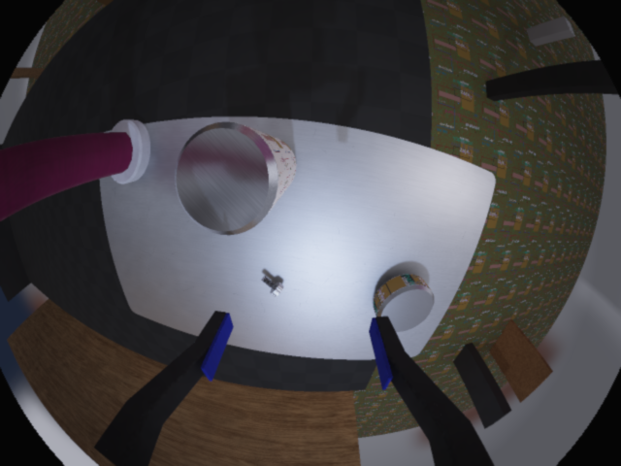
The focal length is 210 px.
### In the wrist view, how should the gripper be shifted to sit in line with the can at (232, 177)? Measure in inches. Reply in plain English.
Before approaching the can at (232, 177), the arm must first move 1.4 inches left and 2.7 inches up.

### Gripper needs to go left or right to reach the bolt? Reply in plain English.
The lateral correction needed for the bolt is to the left.

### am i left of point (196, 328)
no

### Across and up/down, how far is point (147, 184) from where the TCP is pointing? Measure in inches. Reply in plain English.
You point straight at point (147, 184) after moving 8.8 inches left and 2.4 inches up.

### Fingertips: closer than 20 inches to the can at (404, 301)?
yes

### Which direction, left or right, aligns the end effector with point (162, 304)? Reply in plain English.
For alignment with point (162, 304), the direction of travel is left.

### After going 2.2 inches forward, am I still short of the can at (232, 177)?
no

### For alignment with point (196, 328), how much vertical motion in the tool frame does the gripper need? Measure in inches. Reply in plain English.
In the end effector frame, the vertical misalignment between the approach axis and point (196, 328) is 7.8 inches down.

